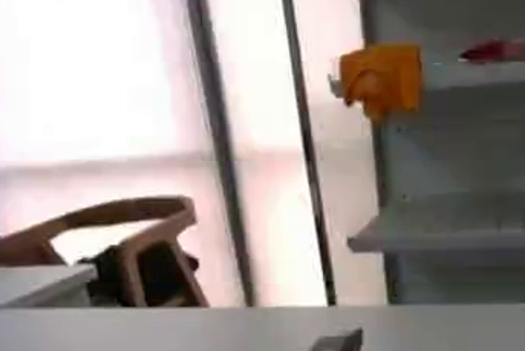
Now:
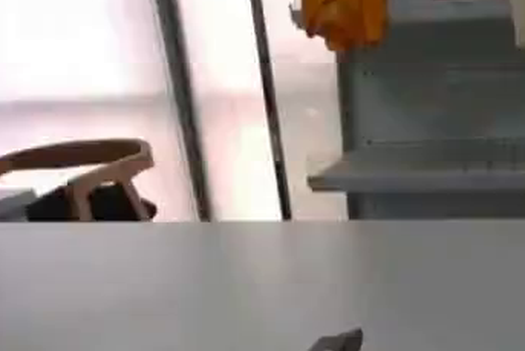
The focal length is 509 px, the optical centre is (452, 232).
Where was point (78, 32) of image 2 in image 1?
[129, 98]
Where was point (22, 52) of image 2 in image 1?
[78, 119]
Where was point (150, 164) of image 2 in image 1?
[194, 221]
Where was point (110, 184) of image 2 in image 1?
[157, 244]
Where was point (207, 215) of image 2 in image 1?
[247, 267]
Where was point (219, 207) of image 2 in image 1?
[258, 259]
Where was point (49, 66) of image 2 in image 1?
[102, 130]
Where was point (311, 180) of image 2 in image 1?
[350, 240]
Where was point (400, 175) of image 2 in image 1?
[437, 235]
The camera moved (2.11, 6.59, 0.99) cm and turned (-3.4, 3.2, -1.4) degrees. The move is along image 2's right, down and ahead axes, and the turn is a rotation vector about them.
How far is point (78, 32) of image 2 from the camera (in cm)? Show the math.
Match in image 1: (129, 98)
Lens distortion: too large to triangulate
Depth by eye ≈ 181.6 cm
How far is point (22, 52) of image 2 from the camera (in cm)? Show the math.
Match in image 1: (78, 119)
Lens distortion: too large to triangulate
Depth by eye ≈ 186.7 cm
